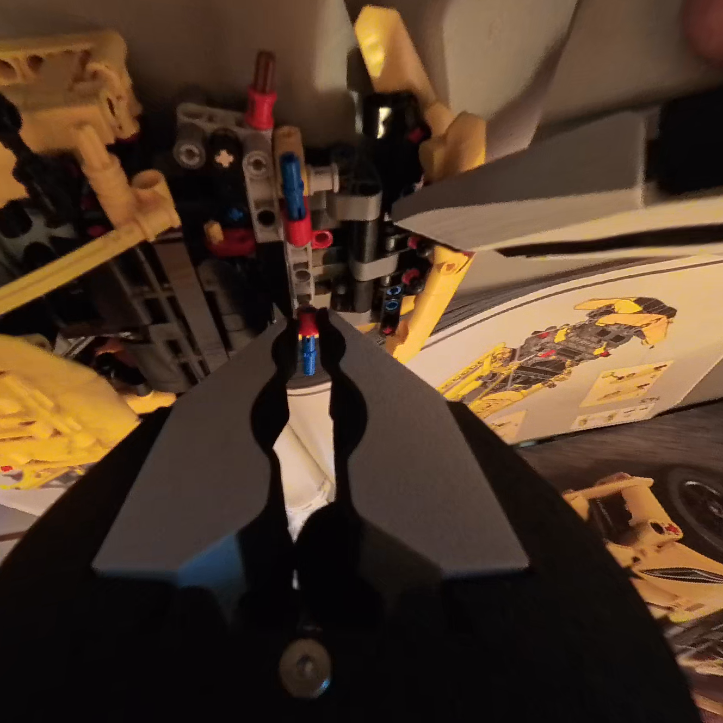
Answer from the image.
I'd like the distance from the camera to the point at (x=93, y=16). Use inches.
About 3.8 inches.
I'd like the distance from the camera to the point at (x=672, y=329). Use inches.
About 10.1 inches.
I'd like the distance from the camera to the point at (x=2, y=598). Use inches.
About 2.1 inches.
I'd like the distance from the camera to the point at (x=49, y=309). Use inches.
About 4.4 inches.
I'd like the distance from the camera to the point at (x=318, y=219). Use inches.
About 5.1 inches.
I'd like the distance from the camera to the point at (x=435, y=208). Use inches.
About 4.3 inches.
